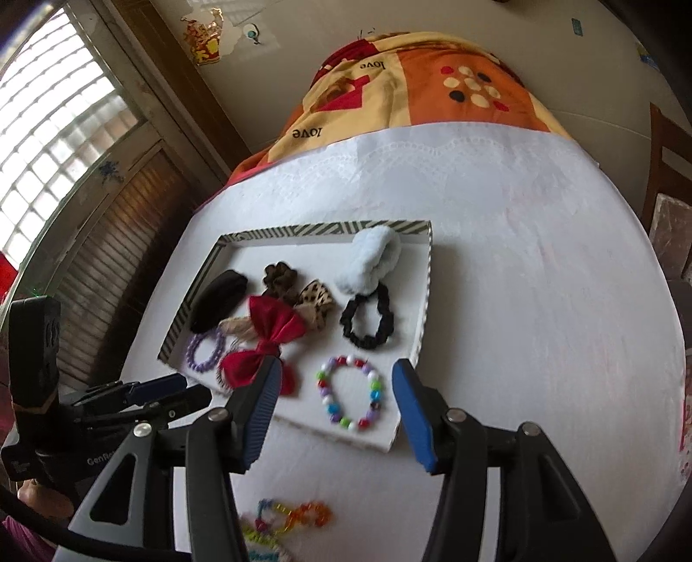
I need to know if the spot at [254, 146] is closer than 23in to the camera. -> no
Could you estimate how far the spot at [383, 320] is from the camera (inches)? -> 9.7in
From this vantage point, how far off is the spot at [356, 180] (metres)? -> 0.340m
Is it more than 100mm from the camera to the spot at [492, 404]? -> yes
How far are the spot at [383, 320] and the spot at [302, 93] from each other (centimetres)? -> 65.1cm
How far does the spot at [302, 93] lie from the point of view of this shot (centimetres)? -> 55.0cm
